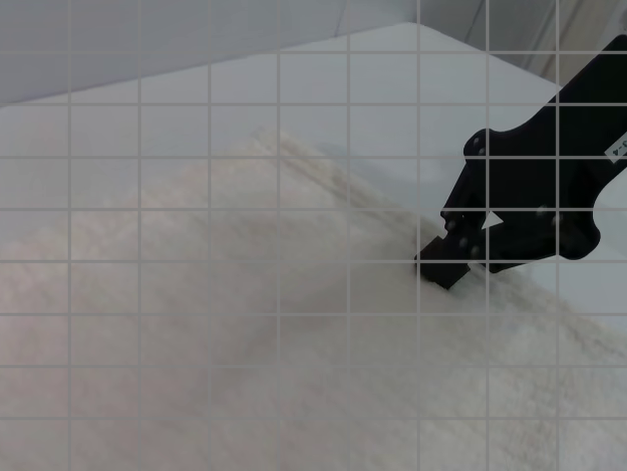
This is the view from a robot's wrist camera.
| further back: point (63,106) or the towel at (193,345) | point (63,106) |
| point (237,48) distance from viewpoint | 49 centimetres |
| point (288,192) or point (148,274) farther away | point (288,192) |
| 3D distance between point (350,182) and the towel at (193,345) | 17 centimetres |
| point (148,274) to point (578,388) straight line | 20 centimetres |
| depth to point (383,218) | 36 centimetres |
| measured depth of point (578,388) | 29 centimetres |
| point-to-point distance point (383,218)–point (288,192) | 6 centimetres |
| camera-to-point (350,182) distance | 38 centimetres |
